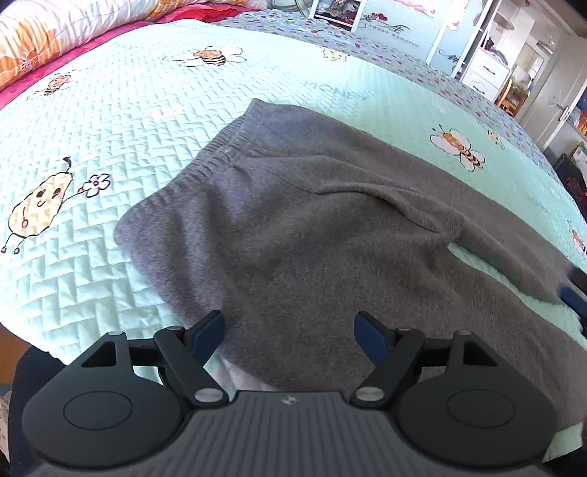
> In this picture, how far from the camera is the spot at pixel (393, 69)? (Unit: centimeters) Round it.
73 centimeters
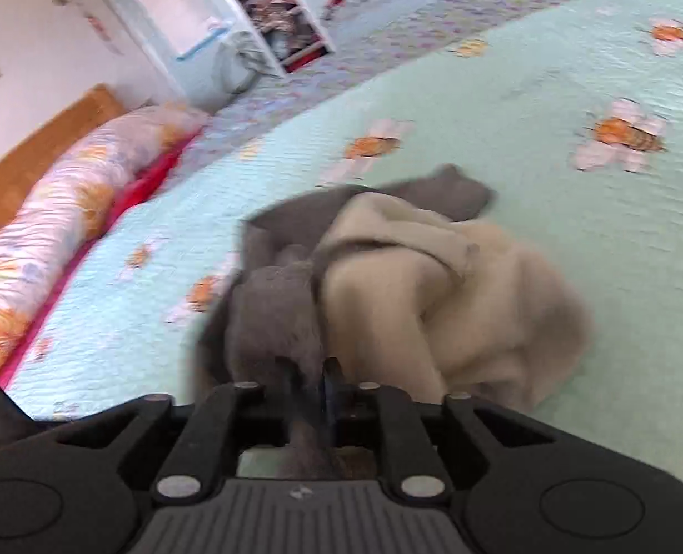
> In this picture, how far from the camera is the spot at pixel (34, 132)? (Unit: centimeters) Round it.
127 centimeters
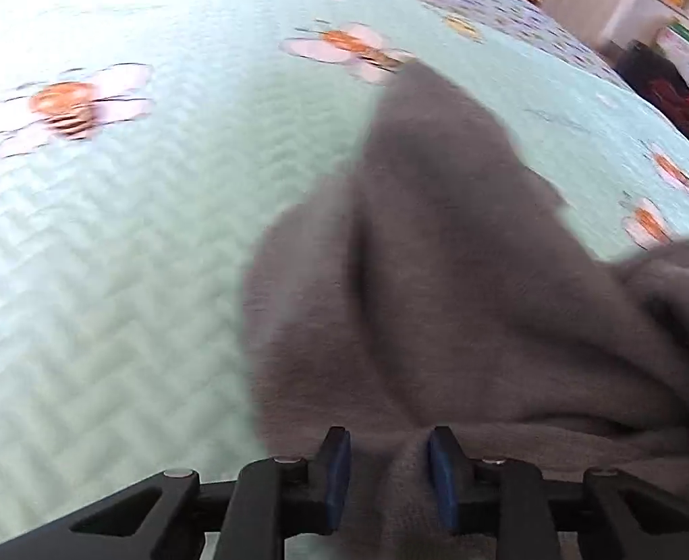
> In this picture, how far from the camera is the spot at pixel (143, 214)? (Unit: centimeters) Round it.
23 centimeters
